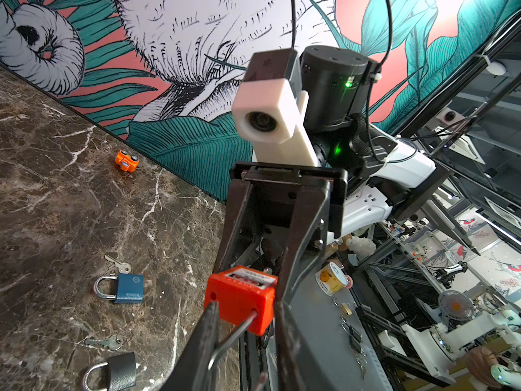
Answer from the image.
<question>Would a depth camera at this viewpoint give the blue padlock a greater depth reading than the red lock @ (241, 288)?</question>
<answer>yes</answer>
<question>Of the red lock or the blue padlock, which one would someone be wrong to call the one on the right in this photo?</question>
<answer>the blue padlock</answer>
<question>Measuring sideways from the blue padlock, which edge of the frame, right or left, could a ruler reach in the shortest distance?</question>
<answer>left</answer>
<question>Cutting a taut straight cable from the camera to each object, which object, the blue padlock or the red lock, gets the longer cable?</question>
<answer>the blue padlock</answer>
